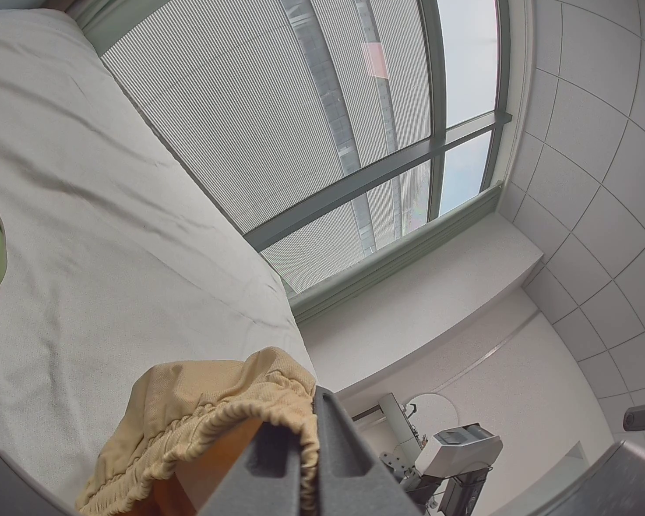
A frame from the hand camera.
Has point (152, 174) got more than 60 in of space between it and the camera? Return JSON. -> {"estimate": false}
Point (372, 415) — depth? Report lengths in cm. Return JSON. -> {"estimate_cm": 224.6}
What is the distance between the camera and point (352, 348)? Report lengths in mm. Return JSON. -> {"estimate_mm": 2082}
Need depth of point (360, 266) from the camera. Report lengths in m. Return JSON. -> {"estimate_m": 2.048}
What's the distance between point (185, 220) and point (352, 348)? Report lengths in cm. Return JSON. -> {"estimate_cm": 187.2}
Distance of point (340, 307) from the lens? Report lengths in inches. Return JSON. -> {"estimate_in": 91.9}
